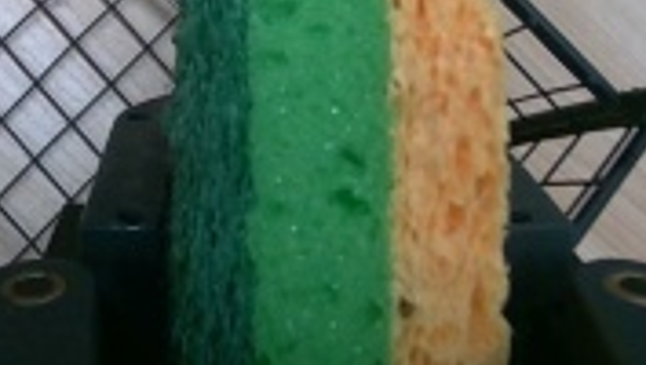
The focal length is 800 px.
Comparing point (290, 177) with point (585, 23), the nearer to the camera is point (290, 177).
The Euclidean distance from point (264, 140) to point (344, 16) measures 12 millimeters.
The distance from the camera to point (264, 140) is 61 millimeters.
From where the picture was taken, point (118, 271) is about 76 millimeters away.
